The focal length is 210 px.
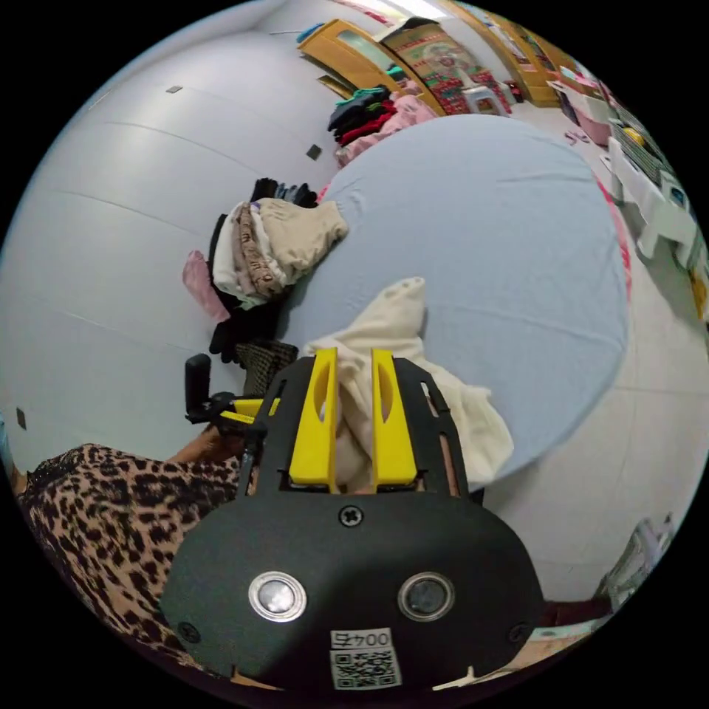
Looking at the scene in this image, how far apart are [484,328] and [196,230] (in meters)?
1.39

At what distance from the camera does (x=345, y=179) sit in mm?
766

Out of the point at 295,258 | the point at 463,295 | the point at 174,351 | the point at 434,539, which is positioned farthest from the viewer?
the point at 174,351

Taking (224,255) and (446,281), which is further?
(224,255)

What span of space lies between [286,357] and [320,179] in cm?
161.2

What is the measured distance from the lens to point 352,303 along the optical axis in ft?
1.63

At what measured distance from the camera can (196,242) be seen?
838 millimetres

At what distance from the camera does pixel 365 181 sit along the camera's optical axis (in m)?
0.62

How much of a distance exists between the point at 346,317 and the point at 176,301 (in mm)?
1015

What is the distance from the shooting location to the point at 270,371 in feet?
2.01

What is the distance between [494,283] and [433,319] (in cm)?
12.0

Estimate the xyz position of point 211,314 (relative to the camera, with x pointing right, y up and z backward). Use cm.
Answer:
(-57.0, 18.8, -70.1)

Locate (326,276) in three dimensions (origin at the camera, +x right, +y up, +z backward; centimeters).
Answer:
(-8.6, 26.6, -61.6)

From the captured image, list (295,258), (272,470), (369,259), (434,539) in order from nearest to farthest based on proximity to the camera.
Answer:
1. (434,539)
2. (272,470)
3. (369,259)
4. (295,258)

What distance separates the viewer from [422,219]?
0.40 metres

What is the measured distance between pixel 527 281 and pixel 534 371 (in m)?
0.13

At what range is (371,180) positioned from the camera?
598 millimetres

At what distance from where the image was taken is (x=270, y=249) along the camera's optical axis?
0.66 meters

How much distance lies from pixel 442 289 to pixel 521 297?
0.14m

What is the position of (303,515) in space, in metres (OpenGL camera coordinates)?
(-0.013, -0.040, -0.044)

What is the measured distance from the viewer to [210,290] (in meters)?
0.64

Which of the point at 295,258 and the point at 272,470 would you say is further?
the point at 295,258

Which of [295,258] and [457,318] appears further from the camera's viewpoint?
[295,258]
